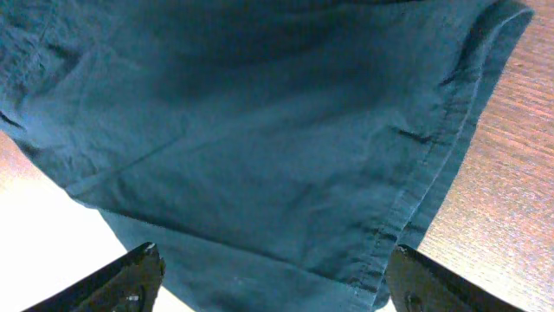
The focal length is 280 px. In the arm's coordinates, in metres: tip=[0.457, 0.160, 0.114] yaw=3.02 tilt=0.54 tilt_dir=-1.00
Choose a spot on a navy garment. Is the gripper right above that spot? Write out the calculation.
Navy garment: at (254, 125)
Going straight down, the gripper lands at: (334, 198)
Gap right in the picture ≈ -0.062 m
Gap up in the picture ≈ 0.057 m
Picture right, in the arm's axes = (cos(yaw), sin(yaw)) = (cos(3.02), sin(3.02)) = (-0.993, 0.121)
Picture up, in the arm's axes = (-sin(yaw), cos(yaw)) = (-0.121, -0.993)
Move = gap right × picture right + gap up × picture up = -0.062 × (-0.993, 0.121) + 0.057 × (-0.121, -0.993) = (0.055, -0.064) m
New position = tip + move = (0.457, 0.160) + (0.055, -0.064) = (0.512, 0.096) m
Distance to move = √(0.055² + (-0.064)²) = 0.084 m
Lined up (within 0.02 m)? 0.084 ≥ 0.02, so no
